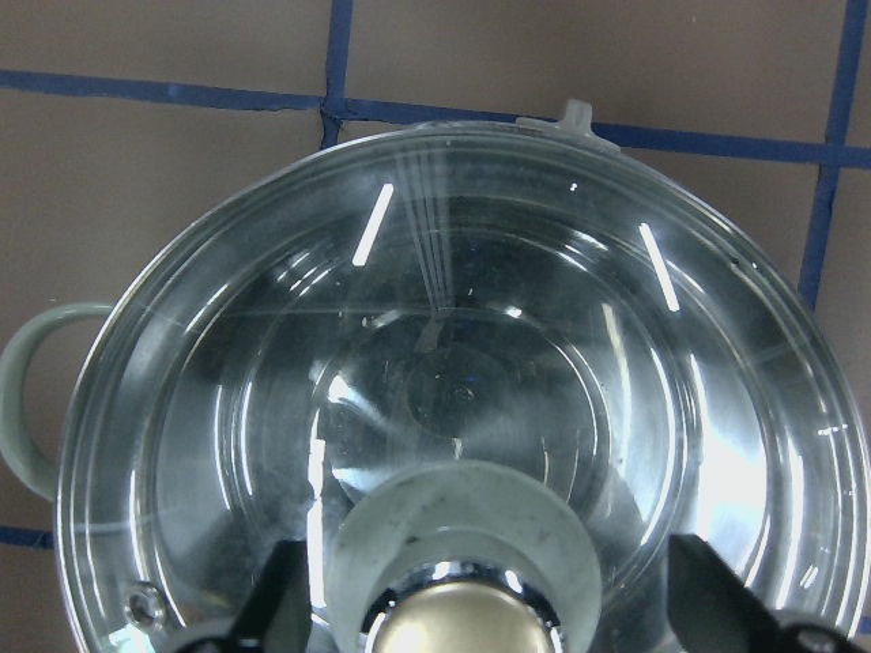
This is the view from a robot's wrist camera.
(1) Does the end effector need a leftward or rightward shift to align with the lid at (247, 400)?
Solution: That's left.
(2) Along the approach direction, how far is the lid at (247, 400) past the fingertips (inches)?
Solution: That'd be 2.7 in.
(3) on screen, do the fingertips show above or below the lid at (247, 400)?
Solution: In the photo, the fingertips are below the lid at (247, 400).
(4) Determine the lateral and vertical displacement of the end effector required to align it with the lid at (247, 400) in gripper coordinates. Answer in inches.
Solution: You'd move 3.2 in to the left and 0.9 in up.
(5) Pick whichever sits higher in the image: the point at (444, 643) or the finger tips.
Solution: In the image, the finger tips appear higher than the point at (444, 643).
